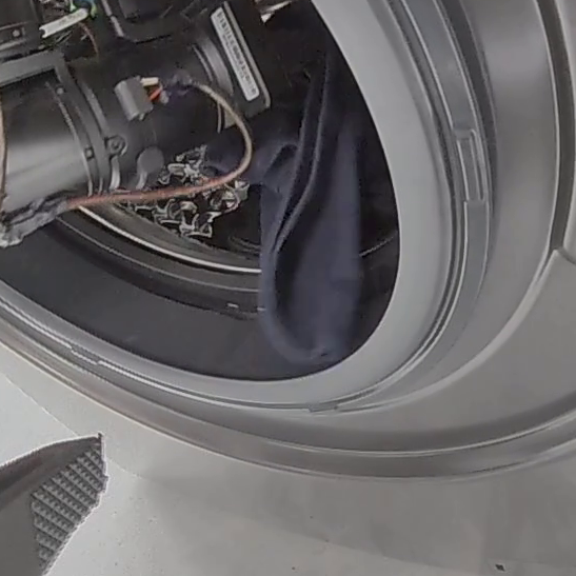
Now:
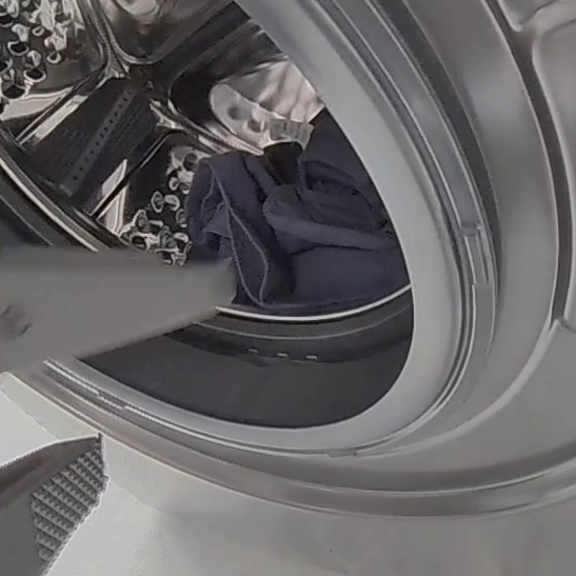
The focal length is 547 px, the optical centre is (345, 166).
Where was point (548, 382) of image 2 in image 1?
[543, 323]
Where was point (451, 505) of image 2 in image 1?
[435, 465]
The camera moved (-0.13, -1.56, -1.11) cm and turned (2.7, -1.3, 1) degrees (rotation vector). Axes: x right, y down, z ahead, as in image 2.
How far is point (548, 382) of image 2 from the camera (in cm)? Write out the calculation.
In image 1: (543, 323)
Lens distortion: too large to triangulate
Depth: about 15.7 cm
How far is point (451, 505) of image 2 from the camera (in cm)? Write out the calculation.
In image 1: (435, 465)
Lens distortion: too large to triangulate
Depth: about 24.4 cm
